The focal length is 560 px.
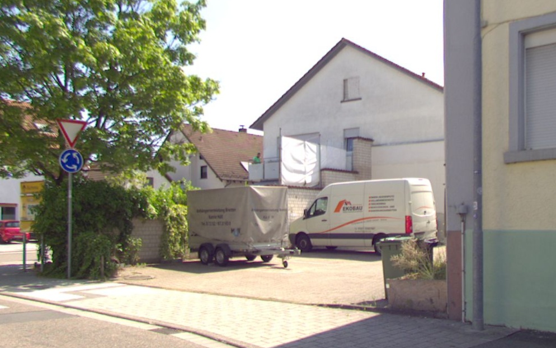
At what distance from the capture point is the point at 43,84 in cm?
1977

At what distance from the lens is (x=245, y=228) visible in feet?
53.4

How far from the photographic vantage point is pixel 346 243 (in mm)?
19914

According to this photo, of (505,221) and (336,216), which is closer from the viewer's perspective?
(505,221)

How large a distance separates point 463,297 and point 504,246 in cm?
91

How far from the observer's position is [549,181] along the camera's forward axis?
22.1 feet

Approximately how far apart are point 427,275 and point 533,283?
240 centimetres

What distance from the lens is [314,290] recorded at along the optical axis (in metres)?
11.6

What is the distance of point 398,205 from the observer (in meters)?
18.5

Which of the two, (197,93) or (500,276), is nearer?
(500,276)

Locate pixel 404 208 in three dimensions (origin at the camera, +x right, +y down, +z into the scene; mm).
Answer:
(4251, 1134, 18348)

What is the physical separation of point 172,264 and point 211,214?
2185 millimetres

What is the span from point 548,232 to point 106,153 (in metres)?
12.0

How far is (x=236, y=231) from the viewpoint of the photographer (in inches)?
650

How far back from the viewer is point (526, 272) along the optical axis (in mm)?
6814

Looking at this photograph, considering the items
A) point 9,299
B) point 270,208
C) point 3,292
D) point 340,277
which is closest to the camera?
point 9,299

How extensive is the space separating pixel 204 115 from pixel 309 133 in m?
14.6

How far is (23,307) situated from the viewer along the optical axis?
1047 cm

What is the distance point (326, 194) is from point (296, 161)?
11.1 feet

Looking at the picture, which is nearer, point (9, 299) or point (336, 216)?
point (9, 299)

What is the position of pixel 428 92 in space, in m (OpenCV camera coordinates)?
(7.00, -3.68, 25.74)

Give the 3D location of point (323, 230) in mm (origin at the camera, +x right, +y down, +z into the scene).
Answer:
(1724, 2046, 20659)

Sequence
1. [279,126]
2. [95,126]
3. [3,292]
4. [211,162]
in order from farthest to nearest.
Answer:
[211,162] → [279,126] → [95,126] → [3,292]
